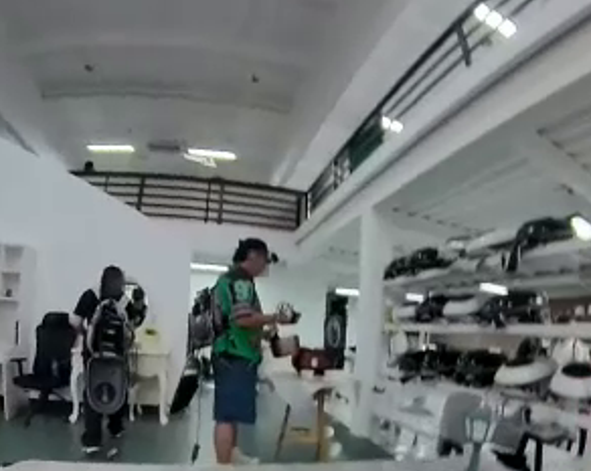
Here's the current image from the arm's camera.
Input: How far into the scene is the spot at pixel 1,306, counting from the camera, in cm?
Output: 237.4
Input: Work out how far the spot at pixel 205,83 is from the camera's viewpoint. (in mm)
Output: 5117
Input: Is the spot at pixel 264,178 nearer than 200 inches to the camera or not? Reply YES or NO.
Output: NO
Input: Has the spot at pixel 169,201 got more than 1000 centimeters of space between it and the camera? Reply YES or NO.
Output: NO
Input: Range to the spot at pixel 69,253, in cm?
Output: 286.8
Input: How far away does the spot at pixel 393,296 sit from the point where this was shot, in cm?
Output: 284.7
